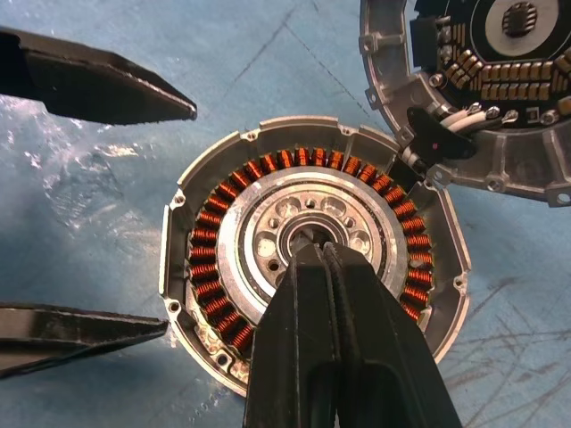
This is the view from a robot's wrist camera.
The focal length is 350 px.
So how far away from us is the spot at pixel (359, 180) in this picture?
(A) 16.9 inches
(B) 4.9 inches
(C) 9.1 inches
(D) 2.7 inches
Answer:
B
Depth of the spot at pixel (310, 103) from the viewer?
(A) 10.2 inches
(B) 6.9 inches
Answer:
B
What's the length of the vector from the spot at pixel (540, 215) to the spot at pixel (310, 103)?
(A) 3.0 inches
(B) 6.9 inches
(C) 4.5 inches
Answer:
C
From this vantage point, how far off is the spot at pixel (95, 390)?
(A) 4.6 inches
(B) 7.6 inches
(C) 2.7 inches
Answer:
A
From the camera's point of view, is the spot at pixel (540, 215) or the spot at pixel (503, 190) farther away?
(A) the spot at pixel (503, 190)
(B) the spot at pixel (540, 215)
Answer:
B
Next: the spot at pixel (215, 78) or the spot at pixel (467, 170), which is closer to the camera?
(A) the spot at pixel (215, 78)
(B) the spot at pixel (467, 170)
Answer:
B
